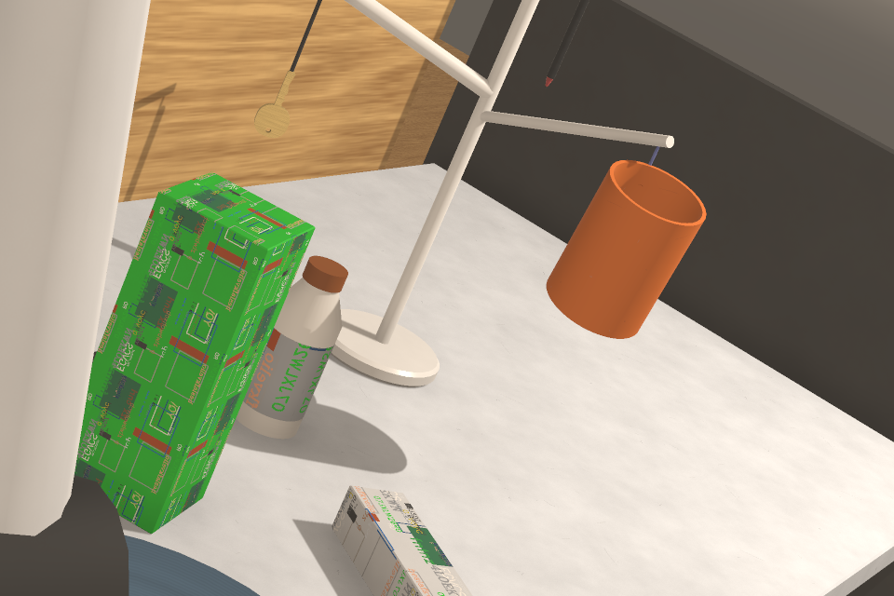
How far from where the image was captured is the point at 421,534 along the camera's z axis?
1.385 m

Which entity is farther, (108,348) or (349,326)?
(349,326)

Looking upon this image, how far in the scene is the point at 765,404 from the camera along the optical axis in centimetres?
199.2

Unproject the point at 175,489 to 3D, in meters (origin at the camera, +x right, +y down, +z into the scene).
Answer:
(-0.170, 0.120, 1.315)

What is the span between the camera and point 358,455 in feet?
5.044

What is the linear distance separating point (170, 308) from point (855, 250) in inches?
37.40

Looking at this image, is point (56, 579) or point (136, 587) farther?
point (136, 587)

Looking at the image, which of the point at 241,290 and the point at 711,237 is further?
the point at 711,237

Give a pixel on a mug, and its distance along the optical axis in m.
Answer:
[625,249], 1.463 m

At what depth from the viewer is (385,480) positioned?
1519 mm

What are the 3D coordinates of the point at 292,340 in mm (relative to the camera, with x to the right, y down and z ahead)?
(-108, 30, 1478)

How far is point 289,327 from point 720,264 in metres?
0.743

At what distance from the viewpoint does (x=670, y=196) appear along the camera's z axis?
1.515 meters

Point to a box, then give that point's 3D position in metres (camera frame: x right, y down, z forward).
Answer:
[185, 345], at (-0.159, 0.029, 1.278)

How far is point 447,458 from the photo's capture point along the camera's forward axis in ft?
5.232

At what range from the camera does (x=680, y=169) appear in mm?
2120

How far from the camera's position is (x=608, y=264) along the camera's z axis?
1.472 meters

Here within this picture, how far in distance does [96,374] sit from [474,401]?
1.567ft

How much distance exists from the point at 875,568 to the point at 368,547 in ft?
1.941
